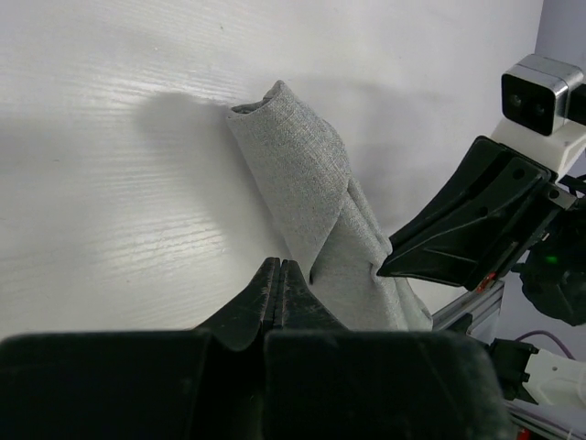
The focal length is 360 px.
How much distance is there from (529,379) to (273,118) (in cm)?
54.4

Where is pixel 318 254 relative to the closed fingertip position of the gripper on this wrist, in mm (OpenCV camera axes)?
(21, 4, 99)

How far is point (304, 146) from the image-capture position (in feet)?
0.71

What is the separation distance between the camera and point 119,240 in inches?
8.44

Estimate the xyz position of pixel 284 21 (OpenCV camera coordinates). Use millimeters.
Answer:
(-8, -153, 267)

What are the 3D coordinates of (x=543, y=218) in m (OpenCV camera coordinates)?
(0.170, -0.005, 0.243)

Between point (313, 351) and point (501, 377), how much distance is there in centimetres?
63.3

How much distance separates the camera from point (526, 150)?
0.25 metres

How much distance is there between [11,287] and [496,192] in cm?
29.3

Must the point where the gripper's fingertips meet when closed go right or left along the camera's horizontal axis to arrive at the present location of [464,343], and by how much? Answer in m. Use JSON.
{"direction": "right", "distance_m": 0.022}

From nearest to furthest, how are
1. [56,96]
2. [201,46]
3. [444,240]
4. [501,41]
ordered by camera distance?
[56,96], [201,46], [444,240], [501,41]

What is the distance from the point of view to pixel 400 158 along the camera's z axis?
16.49 inches

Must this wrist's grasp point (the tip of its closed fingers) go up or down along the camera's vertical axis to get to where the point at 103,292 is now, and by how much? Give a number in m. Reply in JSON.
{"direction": "down", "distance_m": 0.024}

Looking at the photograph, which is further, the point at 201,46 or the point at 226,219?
the point at 226,219

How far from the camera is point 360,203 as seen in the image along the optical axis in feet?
0.77

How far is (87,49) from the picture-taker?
0.604 feet

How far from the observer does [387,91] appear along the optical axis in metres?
0.38

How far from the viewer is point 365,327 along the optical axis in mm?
275

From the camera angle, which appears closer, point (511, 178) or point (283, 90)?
point (283, 90)

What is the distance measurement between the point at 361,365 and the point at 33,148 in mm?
205

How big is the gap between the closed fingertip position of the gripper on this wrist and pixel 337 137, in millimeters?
114

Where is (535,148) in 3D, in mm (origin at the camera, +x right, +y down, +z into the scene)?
(170, -54, 251)

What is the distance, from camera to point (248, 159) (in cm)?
23.1

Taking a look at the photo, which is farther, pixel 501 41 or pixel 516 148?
pixel 501 41

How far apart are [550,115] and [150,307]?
0.29m

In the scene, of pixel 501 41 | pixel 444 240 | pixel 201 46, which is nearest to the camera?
pixel 201 46

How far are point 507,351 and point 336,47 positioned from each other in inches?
20.65
